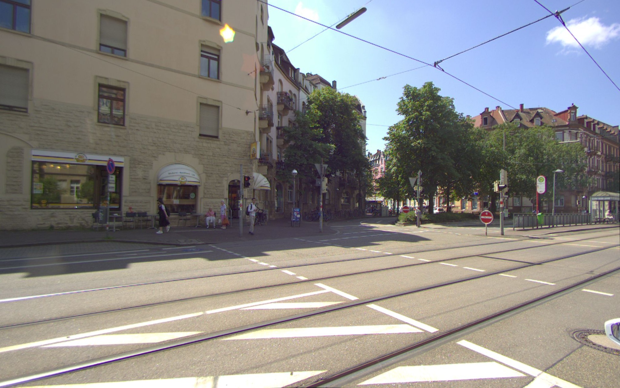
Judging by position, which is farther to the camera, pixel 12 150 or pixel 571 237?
pixel 571 237

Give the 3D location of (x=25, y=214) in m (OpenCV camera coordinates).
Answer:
(-12.88, 0.79, 14.25)

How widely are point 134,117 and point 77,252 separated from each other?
900 cm

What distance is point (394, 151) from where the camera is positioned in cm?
3292

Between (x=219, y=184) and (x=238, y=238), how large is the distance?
628cm

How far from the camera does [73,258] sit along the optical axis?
8803 mm

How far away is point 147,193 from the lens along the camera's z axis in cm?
1721

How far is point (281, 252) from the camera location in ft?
32.9

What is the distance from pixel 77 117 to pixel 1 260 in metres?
9.34

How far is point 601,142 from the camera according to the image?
68.1 meters

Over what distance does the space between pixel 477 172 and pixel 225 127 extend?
2923 cm

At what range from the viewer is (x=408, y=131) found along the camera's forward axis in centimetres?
3004

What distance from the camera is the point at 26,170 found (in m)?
14.3

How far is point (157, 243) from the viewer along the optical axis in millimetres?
12289

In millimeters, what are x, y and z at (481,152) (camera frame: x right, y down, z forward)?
(17194, -4329, 32388)

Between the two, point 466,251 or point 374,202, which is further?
point 374,202

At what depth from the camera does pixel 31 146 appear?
47.3 ft

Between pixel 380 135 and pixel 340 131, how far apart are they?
6354 mm

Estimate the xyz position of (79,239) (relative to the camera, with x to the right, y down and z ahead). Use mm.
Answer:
(-8850, 1567, 12066)

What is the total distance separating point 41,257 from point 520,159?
4526 centimetres

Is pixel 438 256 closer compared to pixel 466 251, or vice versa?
pixel 438 256

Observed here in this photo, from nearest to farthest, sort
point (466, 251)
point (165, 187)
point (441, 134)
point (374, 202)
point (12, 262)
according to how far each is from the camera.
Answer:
point (12, 262) → point (466, 251) → point (165, 187) → point (441, 134) → point (374, 202)

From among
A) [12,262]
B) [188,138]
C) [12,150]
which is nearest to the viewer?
[12,262]
